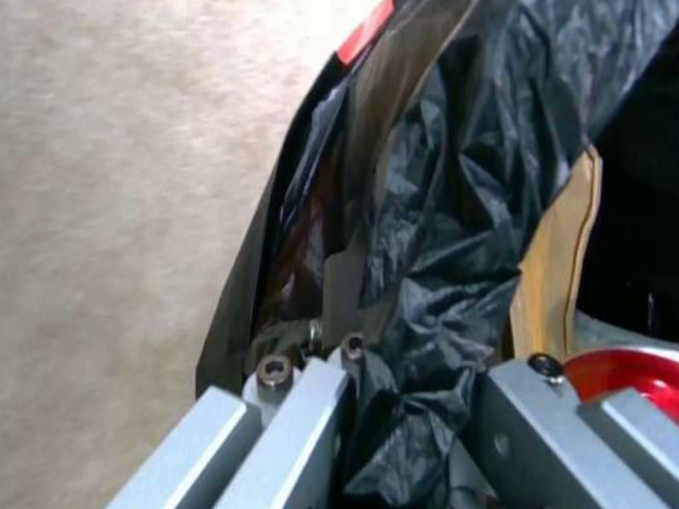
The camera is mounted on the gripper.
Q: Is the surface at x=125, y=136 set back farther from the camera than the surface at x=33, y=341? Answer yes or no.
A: yes
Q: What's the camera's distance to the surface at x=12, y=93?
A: Approximately 35.6 cm.
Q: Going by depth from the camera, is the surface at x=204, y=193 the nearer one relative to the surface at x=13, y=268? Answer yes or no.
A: no
